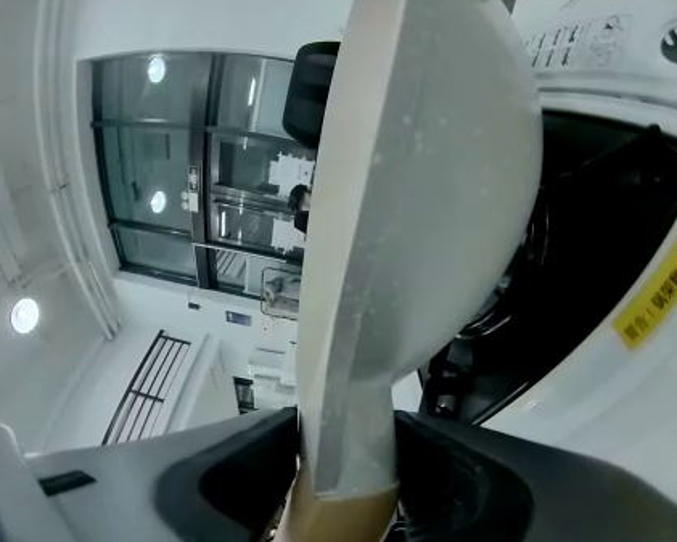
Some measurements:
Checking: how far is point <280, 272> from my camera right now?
About 3514 mm.
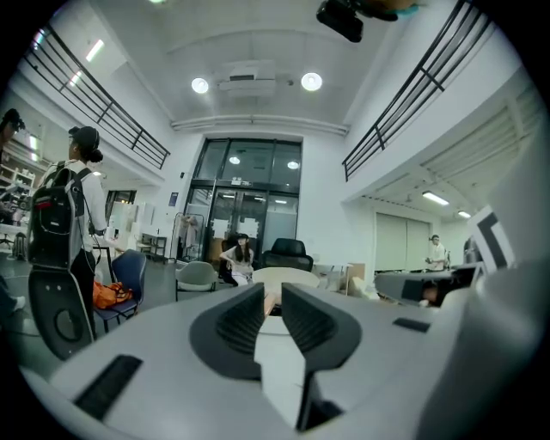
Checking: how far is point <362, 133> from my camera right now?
About 2482 mm.
